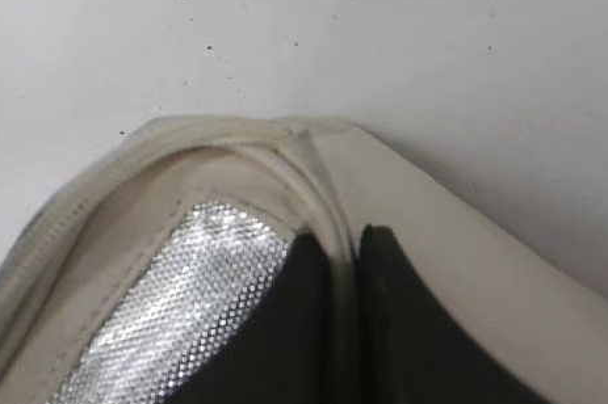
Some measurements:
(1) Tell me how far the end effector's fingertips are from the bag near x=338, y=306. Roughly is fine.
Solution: About 2 cm
